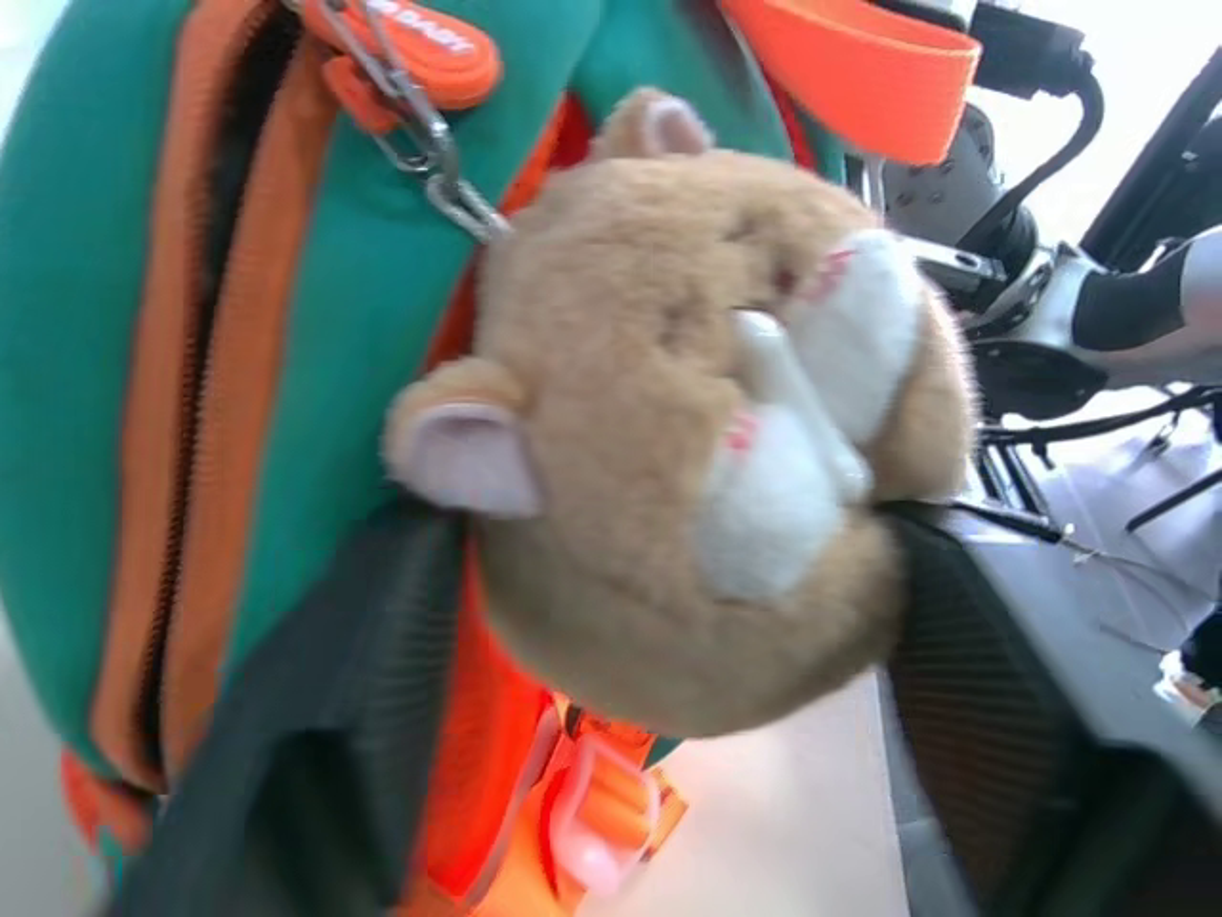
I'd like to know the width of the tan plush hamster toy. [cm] It's about 6 centimeters across.
